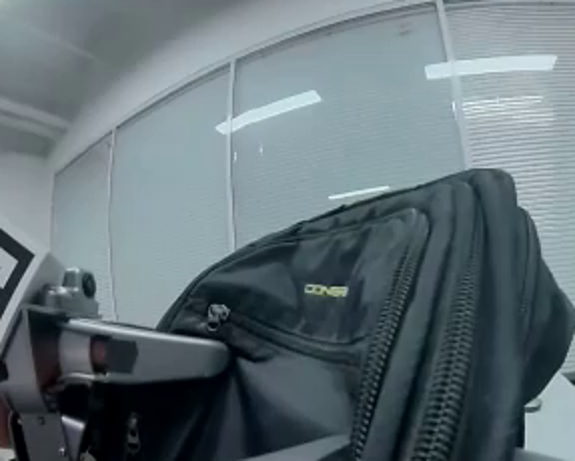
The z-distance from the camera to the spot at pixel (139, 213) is 1941 millimetres.
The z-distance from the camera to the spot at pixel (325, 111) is 1352 millimetres.
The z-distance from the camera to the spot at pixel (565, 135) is 821 millimetres.
